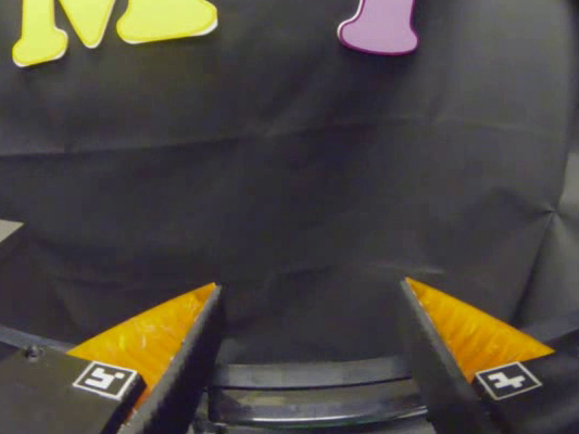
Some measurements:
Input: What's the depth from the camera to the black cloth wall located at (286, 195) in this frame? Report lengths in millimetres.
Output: 613 millimeters
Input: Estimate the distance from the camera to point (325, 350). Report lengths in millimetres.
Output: 841 millimeters
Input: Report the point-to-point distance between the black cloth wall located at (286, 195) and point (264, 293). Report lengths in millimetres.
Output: 270 millimeters
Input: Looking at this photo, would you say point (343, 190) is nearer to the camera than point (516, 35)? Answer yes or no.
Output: no
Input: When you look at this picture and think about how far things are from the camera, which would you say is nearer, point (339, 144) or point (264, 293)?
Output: point (339, 144)
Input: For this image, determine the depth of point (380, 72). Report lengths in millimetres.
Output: 502 millimeters
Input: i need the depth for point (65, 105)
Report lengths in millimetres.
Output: 459 millimeters
